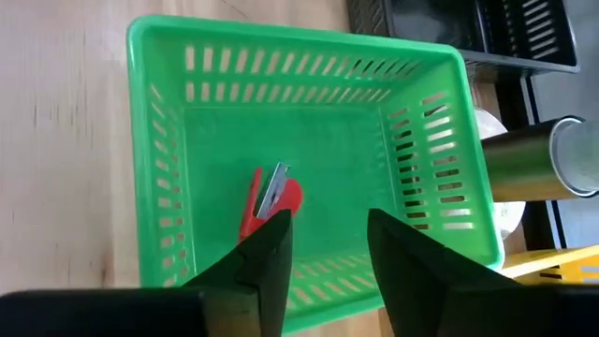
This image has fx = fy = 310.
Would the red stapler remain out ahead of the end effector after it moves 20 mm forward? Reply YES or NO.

YES.

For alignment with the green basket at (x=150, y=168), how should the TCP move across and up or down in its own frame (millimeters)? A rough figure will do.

Left 60 mm; up 22 mm.

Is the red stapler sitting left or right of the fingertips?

Left.

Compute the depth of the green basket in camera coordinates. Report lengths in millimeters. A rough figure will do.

Around 96 mm.

